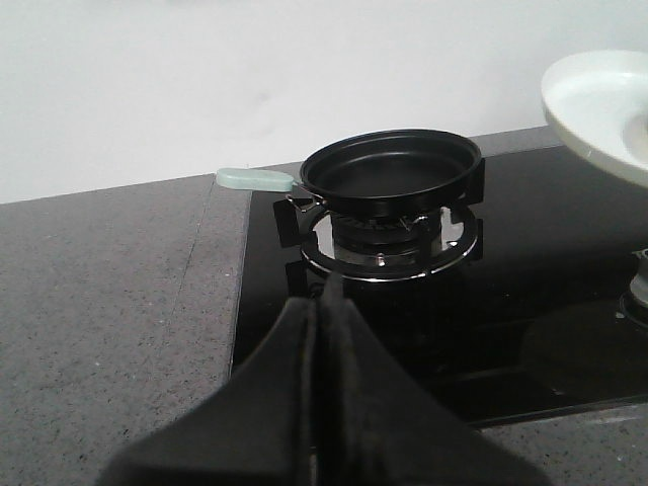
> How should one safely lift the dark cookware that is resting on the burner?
It should be grasped firmly by its pale green handle and kept level while it is lifted.
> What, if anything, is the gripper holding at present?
The gripper does not appear to be holding anything.
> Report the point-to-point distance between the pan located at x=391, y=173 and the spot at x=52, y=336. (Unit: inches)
13.8
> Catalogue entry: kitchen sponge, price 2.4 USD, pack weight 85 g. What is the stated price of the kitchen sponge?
2.4 USD
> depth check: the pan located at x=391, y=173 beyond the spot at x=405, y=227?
Yes.
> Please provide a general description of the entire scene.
The photo shows a black cooktop set into a speckled grey countertop, with a plain pale wall behind it. A black pan with a pale green handle rests on one burner, and a round white object is partly visible at the right edge. Dark gripper parts extend into view from the bottom.
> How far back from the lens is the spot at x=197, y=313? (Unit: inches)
17.3
